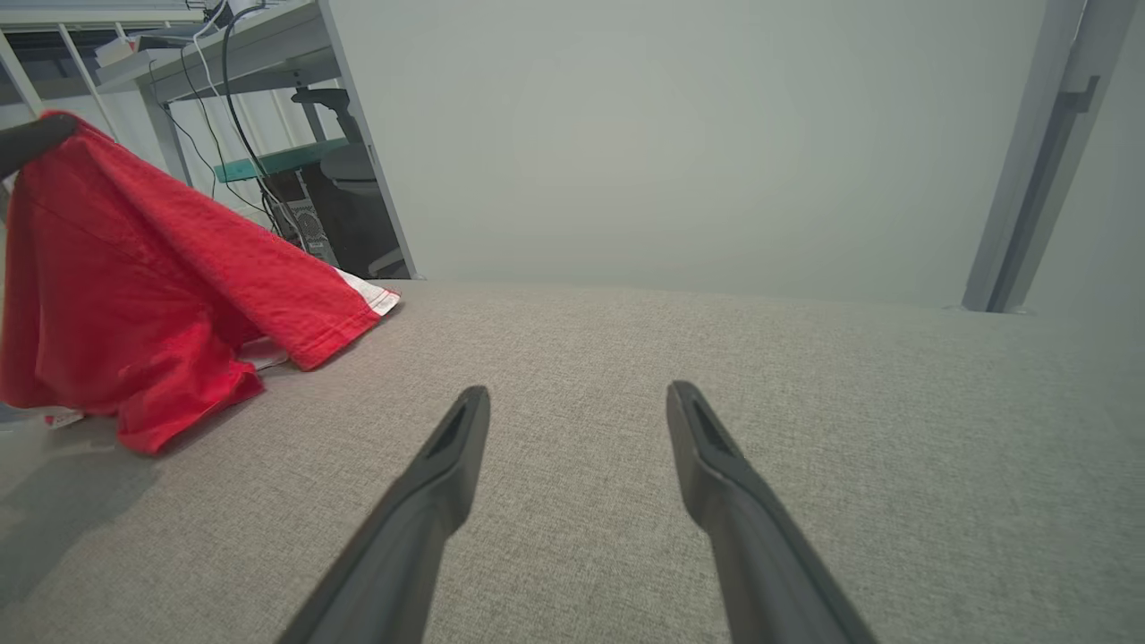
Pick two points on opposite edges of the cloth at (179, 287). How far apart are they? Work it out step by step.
Real size ≈ 17.3 cm
Opposite edges: (111, 414), (224, 207)
Size in the image = √((224 - 111)² + (414 - 207)²) = 236 px
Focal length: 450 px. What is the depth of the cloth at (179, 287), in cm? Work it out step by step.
Distance = focal length · real size / size in the image = 450 · 17.3 / 236 = 33.0 cm
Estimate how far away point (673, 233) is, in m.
0.68
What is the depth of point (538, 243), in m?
0.79
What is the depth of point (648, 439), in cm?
23.3
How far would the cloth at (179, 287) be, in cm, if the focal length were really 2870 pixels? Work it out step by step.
Distance = focal length · real size / size in the image = 2870 · 17.3 / 236 = 210.4 cm
